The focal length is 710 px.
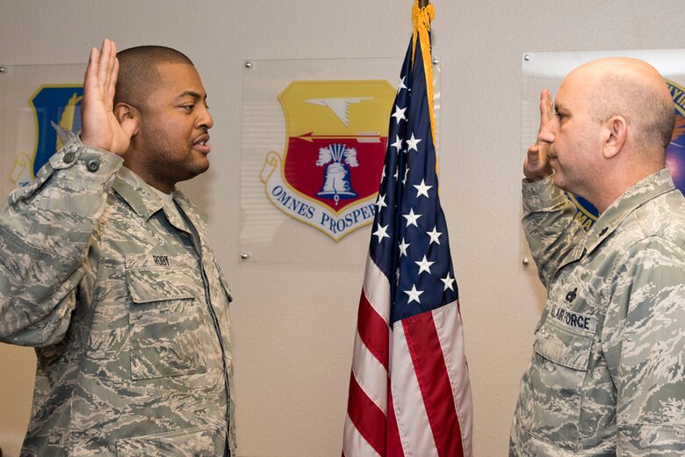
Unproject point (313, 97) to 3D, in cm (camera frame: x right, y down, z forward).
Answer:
(-11, -49, 266)

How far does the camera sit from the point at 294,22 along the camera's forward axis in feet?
8.82

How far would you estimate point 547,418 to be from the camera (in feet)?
4.91

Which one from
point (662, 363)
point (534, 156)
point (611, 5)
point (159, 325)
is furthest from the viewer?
point (611, 5)

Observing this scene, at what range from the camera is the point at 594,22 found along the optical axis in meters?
2.49

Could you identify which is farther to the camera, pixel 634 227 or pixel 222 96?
pixel 222 96

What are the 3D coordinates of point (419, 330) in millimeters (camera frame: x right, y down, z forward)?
(221, 294, 2043)

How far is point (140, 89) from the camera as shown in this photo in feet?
6.15

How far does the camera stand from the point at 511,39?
2.54 metres

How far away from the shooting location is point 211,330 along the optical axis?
1795 millimetres

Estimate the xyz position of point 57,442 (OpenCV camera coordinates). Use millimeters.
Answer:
(-627, 471, 1564)

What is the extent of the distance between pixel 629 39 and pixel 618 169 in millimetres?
1131

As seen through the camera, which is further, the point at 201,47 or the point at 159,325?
the point at 201,47

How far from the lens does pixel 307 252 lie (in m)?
2.67

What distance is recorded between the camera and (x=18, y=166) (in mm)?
2852

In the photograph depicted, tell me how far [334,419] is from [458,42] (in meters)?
1.46

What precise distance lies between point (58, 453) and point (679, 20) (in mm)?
2328

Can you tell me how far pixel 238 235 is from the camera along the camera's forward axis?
8.91 feet

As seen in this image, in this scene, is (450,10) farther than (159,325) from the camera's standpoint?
Yes

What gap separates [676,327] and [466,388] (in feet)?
2.92

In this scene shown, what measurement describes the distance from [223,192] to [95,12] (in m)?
0.89

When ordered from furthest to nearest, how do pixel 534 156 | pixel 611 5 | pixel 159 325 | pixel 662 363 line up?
pixel 611 5, pixel 534 156, pixel 159 325, pixel 662 363

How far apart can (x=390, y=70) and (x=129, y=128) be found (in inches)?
45.0
